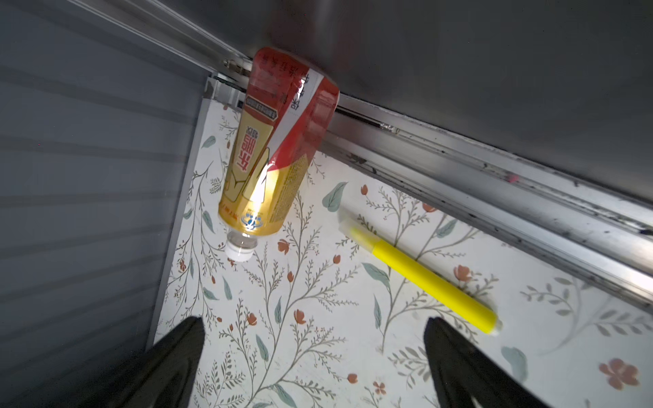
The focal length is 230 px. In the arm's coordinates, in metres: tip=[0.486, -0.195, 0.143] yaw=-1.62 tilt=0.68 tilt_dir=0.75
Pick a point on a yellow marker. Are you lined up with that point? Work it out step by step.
Yellow marker: pixel (474, 312)
Spot straight below the gripper: (379, 261)
Offset right in the image ≈ 0.066 m
Offset up in the image ≈ -0.026 m
Image right, in the arm's axes = (cos(yaw), sin(yaw)) = (cos(-1.62), sin(-1.62)) = (-0.049, -0.999)
Image up, in the arm's axes = (-sin(yaw), cos(yaw)) = (0.999, -0.049)
Move = offset right · image right + offset up · image up = 0.066 · (-0.049, -0.999) + (-0.026) · (0.999, -0.049) = (-0.029, -0.065) m
Goal = tip + move = (0.486, -0.195) + (-0.029, -0.065) = (0.457, -0.260) m
Distance to move = √((-0.029)² + (-0.065)²) = 0.071 m
Lined up (within 0.02 m)? 0.071 ≥ 0.02, so no
